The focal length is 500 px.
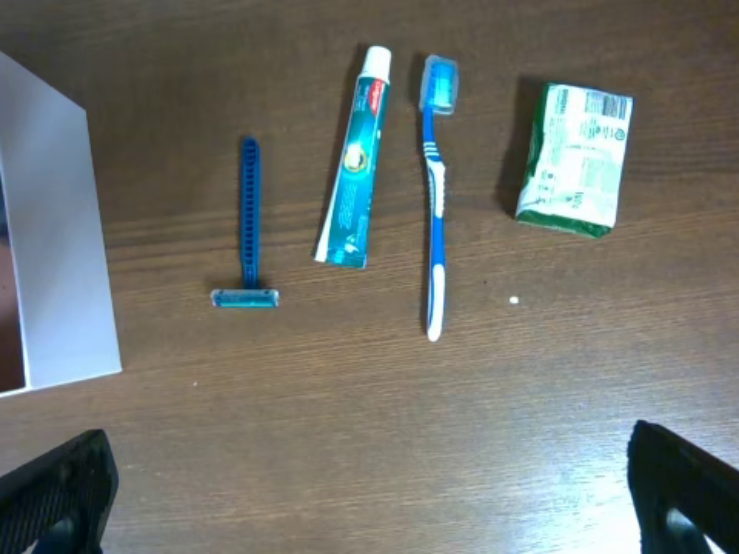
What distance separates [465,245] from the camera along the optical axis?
338 mm

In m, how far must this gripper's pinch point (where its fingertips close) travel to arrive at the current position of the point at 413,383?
0.242

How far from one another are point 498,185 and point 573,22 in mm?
128

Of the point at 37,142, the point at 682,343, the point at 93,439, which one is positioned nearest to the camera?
the point at 93,439

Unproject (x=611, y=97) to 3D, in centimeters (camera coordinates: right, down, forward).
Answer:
(15.1, -11.2, 31.4)

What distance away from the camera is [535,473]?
32.5 cm

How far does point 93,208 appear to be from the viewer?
1.106ft

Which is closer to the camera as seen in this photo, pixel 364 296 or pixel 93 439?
pixel 93 439

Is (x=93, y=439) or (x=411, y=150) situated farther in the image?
(x=411, y=150)

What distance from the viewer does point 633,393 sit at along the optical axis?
0.328 m

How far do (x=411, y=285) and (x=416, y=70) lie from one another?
5.95 inches

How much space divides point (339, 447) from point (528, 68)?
28.8cm

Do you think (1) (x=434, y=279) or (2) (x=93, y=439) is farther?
(1) (x=434, y=279)

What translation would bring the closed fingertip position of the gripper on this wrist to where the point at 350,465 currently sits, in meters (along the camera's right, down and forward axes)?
(-0.009, 0.090, 0.234)

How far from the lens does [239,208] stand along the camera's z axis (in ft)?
1.132

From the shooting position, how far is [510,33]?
1.149ft

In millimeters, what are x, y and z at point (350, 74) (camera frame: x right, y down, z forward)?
(-14, -143, 351)

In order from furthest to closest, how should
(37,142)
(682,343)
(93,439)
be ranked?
(682,343) → (37,142) → (93,439)

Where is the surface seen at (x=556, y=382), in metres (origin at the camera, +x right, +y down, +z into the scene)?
(0.122, 0.069, 0.329)

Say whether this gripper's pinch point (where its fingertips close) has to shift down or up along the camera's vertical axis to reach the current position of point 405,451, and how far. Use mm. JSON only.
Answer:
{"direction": "down", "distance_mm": 80}

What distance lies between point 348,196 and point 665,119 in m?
0.221

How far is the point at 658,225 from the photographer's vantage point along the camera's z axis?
0.336 metres

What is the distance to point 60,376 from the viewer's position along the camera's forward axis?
0.272 m

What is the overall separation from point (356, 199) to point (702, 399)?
258mm

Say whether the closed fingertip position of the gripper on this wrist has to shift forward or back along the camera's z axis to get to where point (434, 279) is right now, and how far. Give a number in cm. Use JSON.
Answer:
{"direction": "forward", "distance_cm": 23.2}

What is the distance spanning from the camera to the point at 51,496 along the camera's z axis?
0.075 metres

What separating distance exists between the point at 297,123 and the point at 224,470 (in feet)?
0.795
